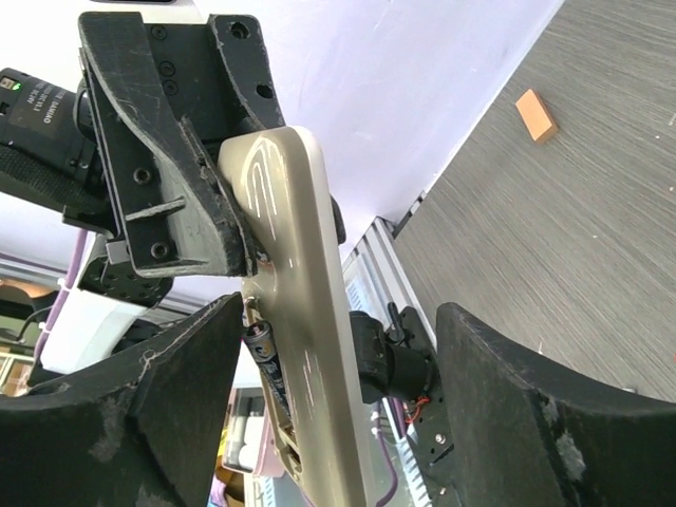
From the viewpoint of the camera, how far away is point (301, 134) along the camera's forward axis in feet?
0.402

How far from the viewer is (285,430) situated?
16.3cm

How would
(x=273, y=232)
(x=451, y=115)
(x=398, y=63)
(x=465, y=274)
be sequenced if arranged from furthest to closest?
1. (x=451, y=115)
2. (x=398, y=63)
3. (x=465, y=274)
4. (x=273, y=232)

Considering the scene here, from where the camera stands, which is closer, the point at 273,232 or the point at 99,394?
the point at 99,394

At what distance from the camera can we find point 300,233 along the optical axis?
0.124 meters

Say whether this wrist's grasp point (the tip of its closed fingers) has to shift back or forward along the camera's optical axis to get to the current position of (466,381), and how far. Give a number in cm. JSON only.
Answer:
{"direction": "back", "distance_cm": 4.1}

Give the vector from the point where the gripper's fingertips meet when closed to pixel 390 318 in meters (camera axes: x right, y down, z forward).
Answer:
(0.076, 0.077, 0.512)

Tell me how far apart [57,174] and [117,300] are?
0.125 m

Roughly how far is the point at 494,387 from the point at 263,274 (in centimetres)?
7.4

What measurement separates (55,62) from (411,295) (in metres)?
0.536

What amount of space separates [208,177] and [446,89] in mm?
617

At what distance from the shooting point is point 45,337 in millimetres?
420

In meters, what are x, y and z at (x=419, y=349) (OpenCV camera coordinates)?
(0.105, 0.122, 0.583)

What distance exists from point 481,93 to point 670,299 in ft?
1.423

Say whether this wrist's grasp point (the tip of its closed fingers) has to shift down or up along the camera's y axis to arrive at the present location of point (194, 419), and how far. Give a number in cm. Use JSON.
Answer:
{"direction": "down", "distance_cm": 2.0}

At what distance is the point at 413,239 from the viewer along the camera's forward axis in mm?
688

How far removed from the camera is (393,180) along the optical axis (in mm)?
757

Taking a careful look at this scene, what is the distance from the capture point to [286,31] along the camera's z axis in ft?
1.929

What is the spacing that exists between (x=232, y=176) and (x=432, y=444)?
0.473 meters

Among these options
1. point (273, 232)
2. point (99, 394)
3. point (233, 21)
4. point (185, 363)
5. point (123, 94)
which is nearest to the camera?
point (99, 394)

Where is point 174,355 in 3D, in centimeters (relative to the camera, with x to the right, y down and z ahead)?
(-3.3, 2.1, 9.3)

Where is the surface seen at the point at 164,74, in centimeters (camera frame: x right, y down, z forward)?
(-7.0, -7.3, 18.6)

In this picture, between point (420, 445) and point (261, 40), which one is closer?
point (261, 40)

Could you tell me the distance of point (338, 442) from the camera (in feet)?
0.456

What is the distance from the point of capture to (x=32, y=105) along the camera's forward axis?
0.232m

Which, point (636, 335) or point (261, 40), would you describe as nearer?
point (261, 40)

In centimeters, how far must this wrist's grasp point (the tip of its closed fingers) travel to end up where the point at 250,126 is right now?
7.5
